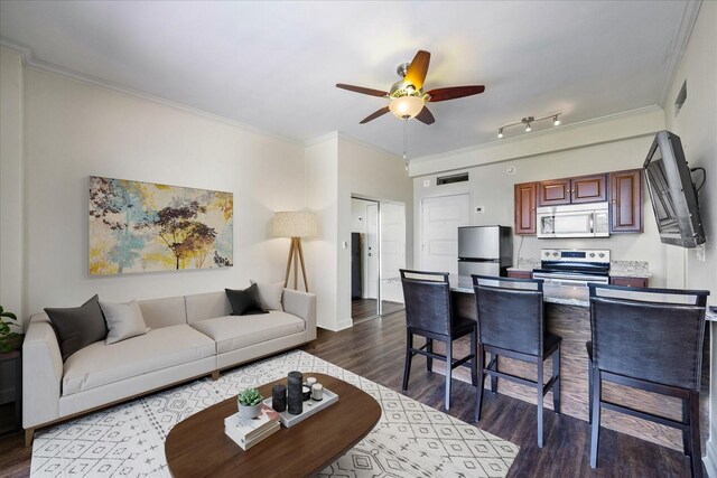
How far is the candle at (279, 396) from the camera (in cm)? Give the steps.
Edge pixels: (279, 384), (279, 412)
Real size ≈ 15.7 cm
Size in pixels = 412 − 384 = 28 px
Focal length ≈ 300 px
Depth = focal length × real size / size in pixels = 300 × 15.7 / 28 = 168.2 cm
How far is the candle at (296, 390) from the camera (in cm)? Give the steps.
Edge pixels: (294, 370), (294, 415)
Real size ≈ 25.0 cm
Size in pixels = 415 − 370 = 45 px
Depth = focal length × real size / size in pixels = 300 × 25.0 / 45 = 166.7 cm
